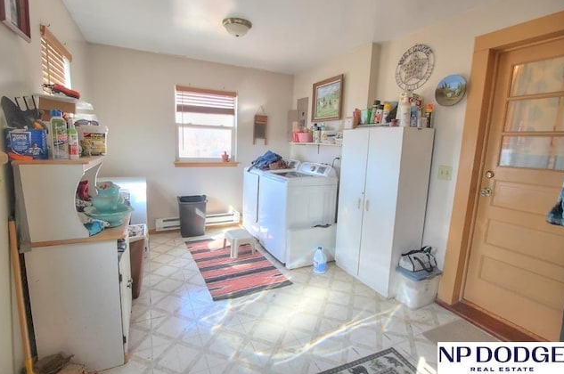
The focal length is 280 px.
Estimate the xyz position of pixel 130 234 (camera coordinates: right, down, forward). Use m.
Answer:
(-1.24, 0.39, 2.27)

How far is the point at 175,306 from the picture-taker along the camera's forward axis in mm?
2174

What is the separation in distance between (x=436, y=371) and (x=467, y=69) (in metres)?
2.09

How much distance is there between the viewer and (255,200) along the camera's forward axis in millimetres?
3525

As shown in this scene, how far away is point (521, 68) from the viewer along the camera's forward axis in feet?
6.33

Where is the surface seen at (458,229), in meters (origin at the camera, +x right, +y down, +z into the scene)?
(1.39, 0.33, 2.20)

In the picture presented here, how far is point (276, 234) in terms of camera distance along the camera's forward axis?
3.04 m

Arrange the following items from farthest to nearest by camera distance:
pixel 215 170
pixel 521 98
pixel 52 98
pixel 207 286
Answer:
1. pixel 215 170
2. pixel 207 286
3. pixel 521 98
4. pixel 52 98

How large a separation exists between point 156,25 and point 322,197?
234 centimetres

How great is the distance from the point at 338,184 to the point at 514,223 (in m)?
1.56

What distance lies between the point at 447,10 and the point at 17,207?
298 centimetres

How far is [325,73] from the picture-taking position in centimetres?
354

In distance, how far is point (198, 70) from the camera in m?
3.68

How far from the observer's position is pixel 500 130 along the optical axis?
80.2 inches

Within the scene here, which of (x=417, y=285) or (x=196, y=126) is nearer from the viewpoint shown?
(x=417, y=285)

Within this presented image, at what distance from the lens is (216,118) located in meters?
3.93

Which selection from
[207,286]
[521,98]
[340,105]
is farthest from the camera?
[340,105]

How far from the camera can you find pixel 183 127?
12.3 feet

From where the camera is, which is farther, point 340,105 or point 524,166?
point 340,105

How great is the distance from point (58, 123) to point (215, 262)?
2.00 metres

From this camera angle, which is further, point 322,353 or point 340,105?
point 340,105

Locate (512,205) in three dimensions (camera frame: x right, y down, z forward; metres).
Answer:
(1.65, 0.13, 1.99)

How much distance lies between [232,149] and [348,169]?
1.97m
